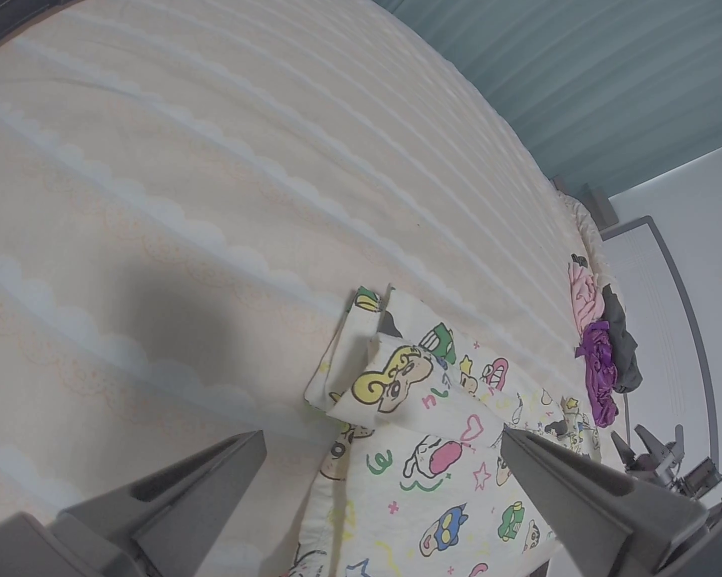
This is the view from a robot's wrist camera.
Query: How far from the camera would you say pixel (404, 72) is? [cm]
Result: 44.2
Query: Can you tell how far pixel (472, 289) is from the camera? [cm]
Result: 28.1
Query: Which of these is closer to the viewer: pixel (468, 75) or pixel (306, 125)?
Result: pixel (306, 125)
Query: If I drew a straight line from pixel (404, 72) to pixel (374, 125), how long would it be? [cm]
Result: 29.4
